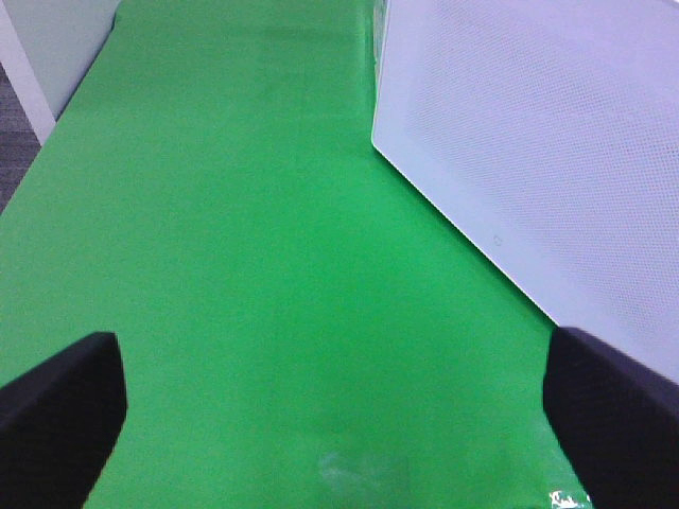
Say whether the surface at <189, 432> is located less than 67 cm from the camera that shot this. Yes.
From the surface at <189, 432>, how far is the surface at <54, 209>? 26.4 cm.
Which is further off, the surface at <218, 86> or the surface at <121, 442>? The surface at <218, 86>.
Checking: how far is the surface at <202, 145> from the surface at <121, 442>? 31.3 cm.
